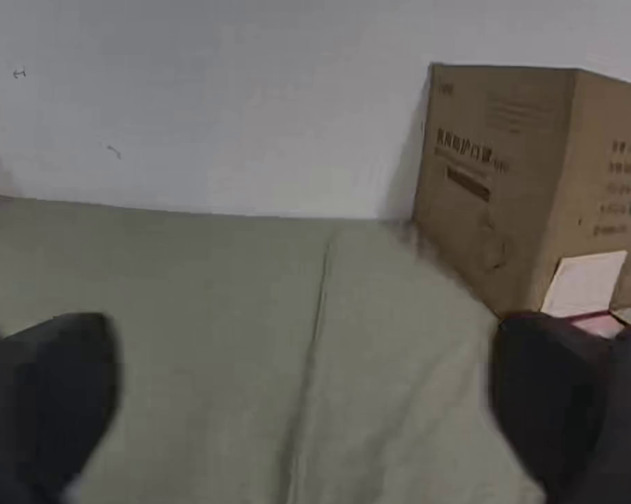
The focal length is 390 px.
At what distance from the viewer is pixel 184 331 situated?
630 mm

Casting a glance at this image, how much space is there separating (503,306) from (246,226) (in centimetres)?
67.6

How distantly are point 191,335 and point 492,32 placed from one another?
1.17 metres

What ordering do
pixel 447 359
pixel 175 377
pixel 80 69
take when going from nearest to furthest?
1. pixel 175 377
2. pixel 447 359
3. pixel 80 69

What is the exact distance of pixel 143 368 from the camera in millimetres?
537

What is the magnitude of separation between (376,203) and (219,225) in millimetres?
480

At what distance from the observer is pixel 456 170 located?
0.94 meters

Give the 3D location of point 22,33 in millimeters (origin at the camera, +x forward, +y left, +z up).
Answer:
(800, 875, 578)

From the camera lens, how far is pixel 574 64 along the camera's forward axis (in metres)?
1.09

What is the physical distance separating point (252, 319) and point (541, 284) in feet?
1.75

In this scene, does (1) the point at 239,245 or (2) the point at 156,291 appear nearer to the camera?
(2) the point at 156,291

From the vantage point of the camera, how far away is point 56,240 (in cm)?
81.6

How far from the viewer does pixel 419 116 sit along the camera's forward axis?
1093 mm

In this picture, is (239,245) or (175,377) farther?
(239,245)

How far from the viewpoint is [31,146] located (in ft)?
3.16

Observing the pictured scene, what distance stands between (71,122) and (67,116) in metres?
0.02

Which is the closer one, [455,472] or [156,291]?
[455,472]

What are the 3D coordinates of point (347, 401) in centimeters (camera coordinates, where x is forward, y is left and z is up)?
(53.8, -4.5, -21.3)

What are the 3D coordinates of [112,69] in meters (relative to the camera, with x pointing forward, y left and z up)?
(0.902, 0.572, 0.478)

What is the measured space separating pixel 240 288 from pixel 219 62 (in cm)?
61.0

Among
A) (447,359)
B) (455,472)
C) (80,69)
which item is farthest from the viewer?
(80,69)

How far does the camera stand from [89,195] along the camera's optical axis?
1057 millimetres

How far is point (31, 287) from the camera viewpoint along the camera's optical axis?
0.64 meters
